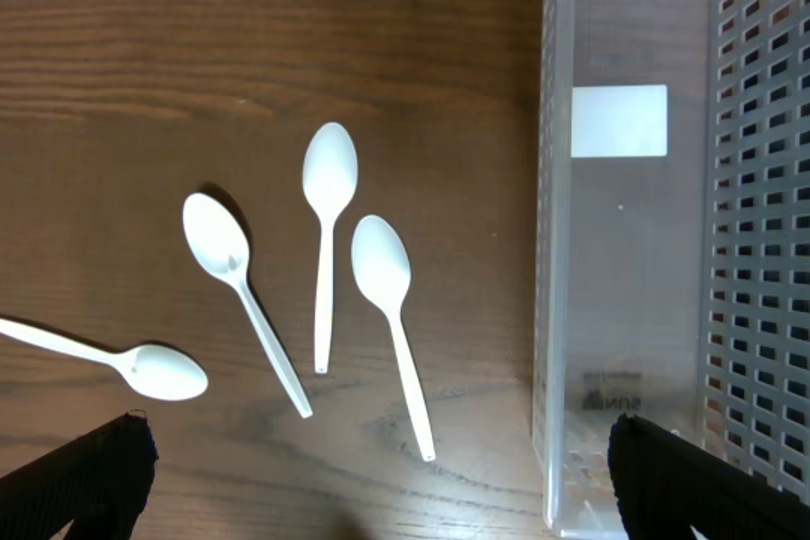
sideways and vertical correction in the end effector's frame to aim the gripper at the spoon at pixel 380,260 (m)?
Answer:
right by 0.003 m, then down by 0.065 m
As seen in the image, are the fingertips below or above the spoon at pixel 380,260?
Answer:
below
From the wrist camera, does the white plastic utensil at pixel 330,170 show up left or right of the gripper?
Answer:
left
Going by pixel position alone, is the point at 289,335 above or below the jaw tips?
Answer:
above
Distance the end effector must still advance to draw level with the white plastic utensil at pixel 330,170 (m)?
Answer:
0.249 m
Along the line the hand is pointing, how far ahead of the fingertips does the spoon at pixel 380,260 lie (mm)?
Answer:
225 mm
